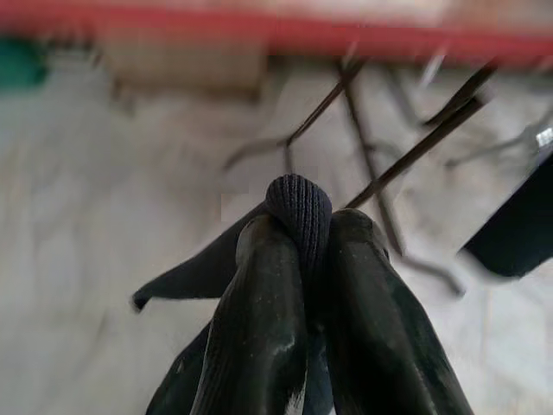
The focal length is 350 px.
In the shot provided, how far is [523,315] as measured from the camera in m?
0.87

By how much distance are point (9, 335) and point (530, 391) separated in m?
1.14

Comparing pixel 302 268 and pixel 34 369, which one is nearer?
pixel 302 268

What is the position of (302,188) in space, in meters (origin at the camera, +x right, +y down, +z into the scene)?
(0.005, -0.005, 0.085)

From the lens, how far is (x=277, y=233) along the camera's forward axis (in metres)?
0.07

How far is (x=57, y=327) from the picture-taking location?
0.77 metres

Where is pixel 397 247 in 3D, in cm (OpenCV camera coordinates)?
(26.4, 9.0, 79.0)

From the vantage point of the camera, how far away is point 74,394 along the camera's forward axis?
717 mm

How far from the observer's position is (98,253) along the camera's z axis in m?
0.85

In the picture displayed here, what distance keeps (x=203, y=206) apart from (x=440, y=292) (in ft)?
2.15

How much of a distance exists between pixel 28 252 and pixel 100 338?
0.29 meters

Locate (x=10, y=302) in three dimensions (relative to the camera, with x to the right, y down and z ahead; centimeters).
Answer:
(-60.8, 21.2, 78.9)

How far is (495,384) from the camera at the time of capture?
2.520 feet

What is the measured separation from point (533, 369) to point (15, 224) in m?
1.28

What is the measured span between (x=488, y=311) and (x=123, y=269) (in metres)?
0.89

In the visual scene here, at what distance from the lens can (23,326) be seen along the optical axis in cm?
77.1

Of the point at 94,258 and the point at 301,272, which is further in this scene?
the point at 94,258

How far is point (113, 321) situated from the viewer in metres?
0.78

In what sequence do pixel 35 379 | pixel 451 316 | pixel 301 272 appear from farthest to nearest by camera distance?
pixel 451 316
pixel 35 379
pixel 301 272

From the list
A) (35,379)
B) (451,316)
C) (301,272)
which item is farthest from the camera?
(451,316)

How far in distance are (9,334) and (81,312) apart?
0.15 m

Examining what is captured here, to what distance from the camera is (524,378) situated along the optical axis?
782mm

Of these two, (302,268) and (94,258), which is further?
(94,258)
